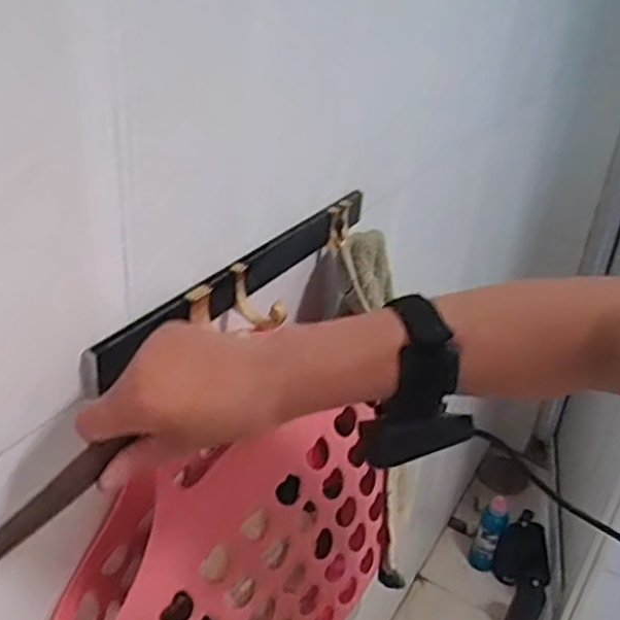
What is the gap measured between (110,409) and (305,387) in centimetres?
11.0

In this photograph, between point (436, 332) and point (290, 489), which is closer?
point (436, 332)

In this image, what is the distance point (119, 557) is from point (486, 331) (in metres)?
0.328

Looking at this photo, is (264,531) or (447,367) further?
(264,531)

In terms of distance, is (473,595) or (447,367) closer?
(447,367)

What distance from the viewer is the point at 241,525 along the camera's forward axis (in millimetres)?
524

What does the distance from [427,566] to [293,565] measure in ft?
4.080

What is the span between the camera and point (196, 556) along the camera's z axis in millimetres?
507

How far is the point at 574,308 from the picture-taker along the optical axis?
1.327 feet

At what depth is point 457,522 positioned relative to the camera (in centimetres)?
181.6

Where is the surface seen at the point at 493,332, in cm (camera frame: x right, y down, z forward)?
(11.3, 1.4, 42.5)

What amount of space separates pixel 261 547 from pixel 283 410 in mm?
182

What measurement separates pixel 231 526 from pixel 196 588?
0.048 meters

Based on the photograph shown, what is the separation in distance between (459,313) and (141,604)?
0.298 meters

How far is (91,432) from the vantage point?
39.6 centimetres

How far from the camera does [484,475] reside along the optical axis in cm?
192.1

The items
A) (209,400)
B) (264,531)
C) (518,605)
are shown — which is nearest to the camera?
(209,400)

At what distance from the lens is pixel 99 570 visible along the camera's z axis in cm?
52.4

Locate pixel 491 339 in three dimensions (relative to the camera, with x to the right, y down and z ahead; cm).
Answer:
(11.2, 1.8, 42.7)

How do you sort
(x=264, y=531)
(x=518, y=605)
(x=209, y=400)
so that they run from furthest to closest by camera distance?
(x=518, y=605) > (x=264, y=531) > (x=209, y=400)

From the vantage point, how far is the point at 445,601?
62.83 inches

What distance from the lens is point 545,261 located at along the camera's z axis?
1.999 meters

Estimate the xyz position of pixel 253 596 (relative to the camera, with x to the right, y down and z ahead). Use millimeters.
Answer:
(-43, 220, 538)
